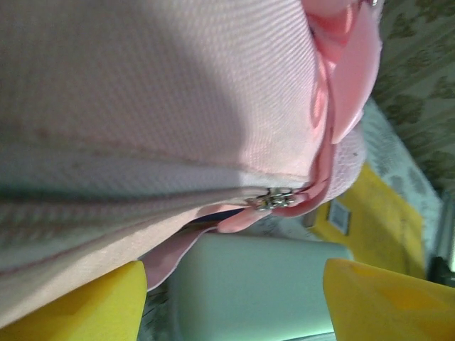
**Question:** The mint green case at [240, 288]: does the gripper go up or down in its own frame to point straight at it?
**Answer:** down

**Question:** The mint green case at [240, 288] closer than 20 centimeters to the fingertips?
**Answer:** yes

